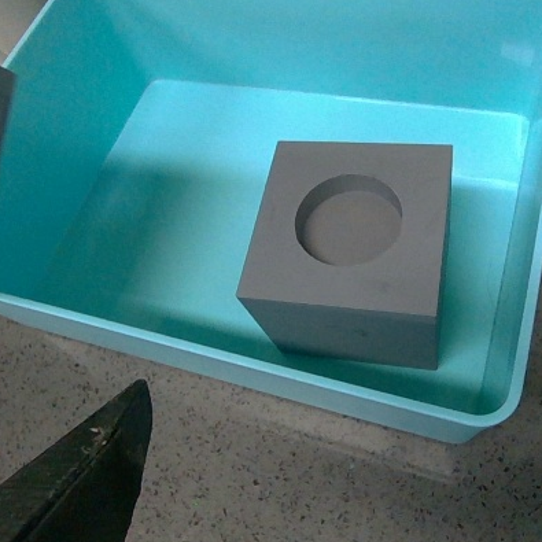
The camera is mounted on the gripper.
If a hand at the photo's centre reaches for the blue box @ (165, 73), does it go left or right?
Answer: left
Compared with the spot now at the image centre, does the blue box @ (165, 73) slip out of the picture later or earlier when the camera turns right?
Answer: earlier
